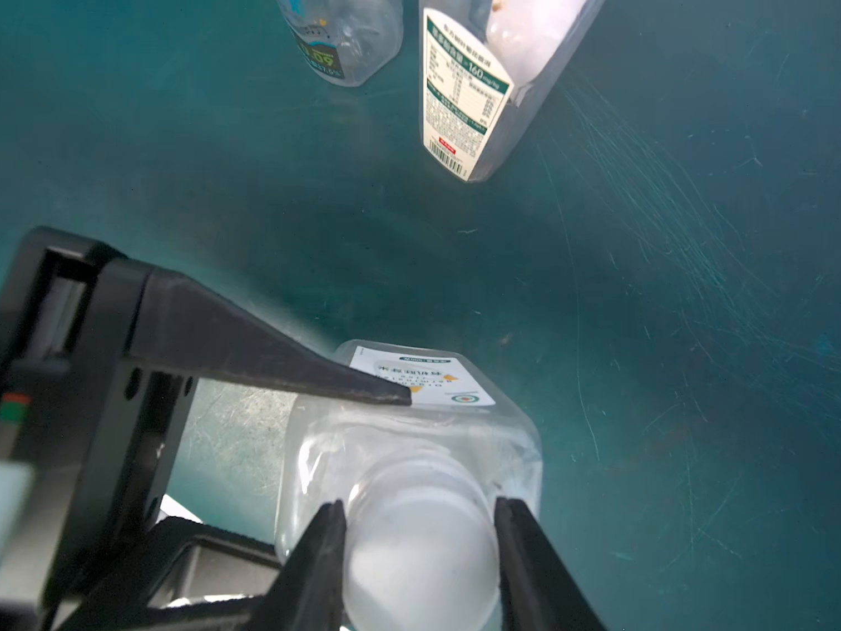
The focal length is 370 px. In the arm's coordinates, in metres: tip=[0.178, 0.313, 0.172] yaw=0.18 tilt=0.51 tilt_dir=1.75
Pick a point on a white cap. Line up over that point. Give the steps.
White cap: pixel (420, 550)
Going straight down, the gripper lands at: (410, 525)
Error right in the picture ≈ 0.002 m
Error up in the picture ≈ 0.001 m
Picture right, in the arm's axes = (cos(yaw), sin(yaw)) = (cos(0.18), sin(0.18)) = (0.984, 0.179)
Picture up, in the arm's axes = (-sin(yaw), cos(yaw)) = (-0.179, 0.984)
Move = error right * picture right + error up * picture up = 0.002 * (0.984, 0.179) + 0.001 * (-0.179, 0.984) = (0.002, 0.001) m
New position = tip + move = (0.178, 0.313) + (0.002, 0.001) = (0.180, 0.314) m
Length of the move = sqrt(0.002^2 + 0.001^2) = 0.002 m
Lined up before the move (within 0.02 m)? 0.002 < 0.02, so yes
